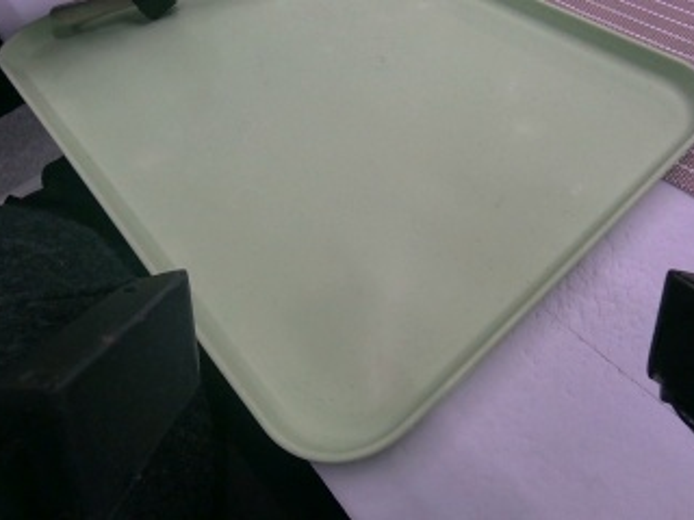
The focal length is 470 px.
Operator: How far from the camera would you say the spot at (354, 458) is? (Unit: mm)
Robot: 162
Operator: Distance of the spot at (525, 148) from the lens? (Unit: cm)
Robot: 23.1
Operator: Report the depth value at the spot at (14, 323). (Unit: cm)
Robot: 19.5
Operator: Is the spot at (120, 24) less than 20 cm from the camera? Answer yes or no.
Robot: no
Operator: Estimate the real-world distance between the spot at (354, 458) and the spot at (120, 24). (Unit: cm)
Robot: 34.4
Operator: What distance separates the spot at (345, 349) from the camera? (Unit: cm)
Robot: 19.2
